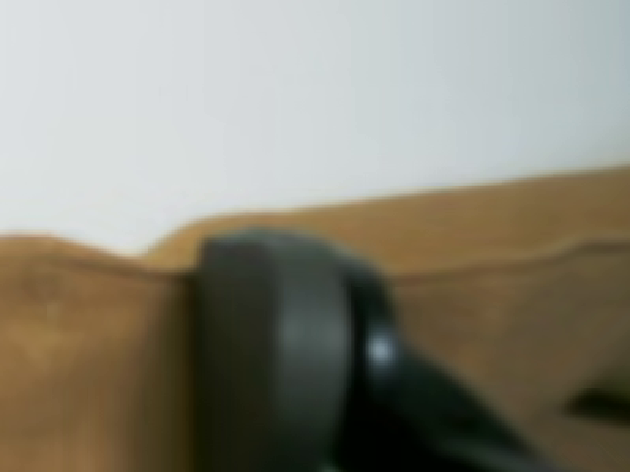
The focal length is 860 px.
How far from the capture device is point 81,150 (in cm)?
12.7

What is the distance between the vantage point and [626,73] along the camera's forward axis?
20.1 centimetres

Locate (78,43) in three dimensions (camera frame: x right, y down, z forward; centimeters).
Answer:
(-3.5, -2.9, 12.8)

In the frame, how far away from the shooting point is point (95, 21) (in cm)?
13.0

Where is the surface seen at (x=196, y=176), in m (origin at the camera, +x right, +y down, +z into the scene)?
(-0.019, -0.010, 0.139)

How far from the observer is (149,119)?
0.135m

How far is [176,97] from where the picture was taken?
138 mm

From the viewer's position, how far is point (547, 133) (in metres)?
0.186

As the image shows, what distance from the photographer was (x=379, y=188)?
0.532 ft

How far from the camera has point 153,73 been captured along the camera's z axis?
136 mm

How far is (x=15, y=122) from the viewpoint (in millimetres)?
121
